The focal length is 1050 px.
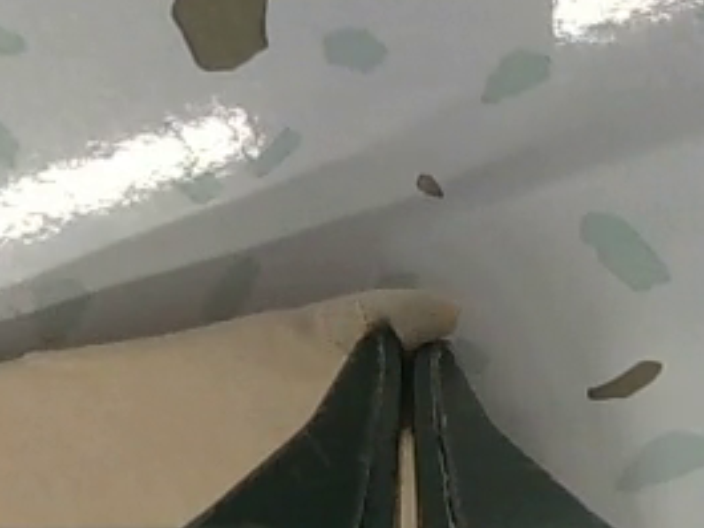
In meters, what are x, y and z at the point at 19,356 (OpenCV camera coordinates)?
(-0.059, 0.016, 0.191)

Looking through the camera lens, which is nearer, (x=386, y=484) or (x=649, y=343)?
(x=386, y=484)

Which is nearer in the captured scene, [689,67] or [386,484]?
[386,484]

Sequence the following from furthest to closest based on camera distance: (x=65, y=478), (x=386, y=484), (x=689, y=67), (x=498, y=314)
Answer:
(x=65, y=478), (x=498, y=314), (x=689, y=67), (x=386, y=484)

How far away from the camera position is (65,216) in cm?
17.4

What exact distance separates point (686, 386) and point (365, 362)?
83mm

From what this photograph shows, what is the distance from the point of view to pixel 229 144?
0.540ft

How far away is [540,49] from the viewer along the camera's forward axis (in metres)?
0.153

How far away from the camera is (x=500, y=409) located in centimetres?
19.2

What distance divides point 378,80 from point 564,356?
0.062m

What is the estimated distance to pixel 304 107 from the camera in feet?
0.526

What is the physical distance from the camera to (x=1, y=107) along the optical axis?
16.3 centimetres

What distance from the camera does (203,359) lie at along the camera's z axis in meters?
0.184

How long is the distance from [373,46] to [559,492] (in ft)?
0.278

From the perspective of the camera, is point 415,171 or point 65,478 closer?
point 415,171

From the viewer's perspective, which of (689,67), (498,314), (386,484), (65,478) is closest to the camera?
(386,484)

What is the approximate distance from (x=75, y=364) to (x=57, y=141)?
0.042 meters

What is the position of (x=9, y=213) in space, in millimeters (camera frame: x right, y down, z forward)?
(-56, -8, 174)

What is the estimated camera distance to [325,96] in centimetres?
15.9

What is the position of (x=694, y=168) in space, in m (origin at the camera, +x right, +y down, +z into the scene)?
(0.054, -0.015, 0.162)

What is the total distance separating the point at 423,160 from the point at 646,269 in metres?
0.043

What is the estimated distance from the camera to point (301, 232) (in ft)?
0.568

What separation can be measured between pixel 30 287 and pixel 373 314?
0.059 metres
